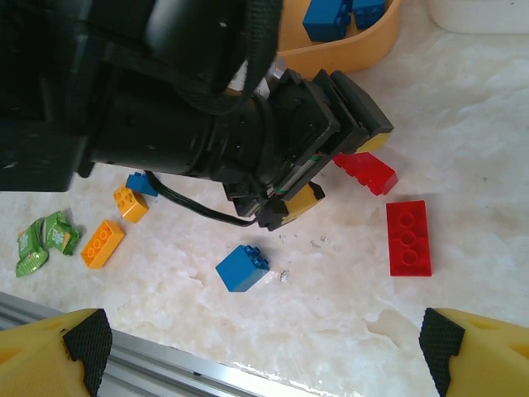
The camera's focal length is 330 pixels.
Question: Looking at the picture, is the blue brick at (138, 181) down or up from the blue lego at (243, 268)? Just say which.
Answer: Up.

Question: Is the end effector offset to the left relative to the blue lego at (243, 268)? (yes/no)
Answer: No.

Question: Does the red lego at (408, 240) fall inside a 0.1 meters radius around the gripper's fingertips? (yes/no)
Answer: No.

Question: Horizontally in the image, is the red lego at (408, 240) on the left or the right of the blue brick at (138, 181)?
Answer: Right.

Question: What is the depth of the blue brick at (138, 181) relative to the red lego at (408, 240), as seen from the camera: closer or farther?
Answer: Farther.

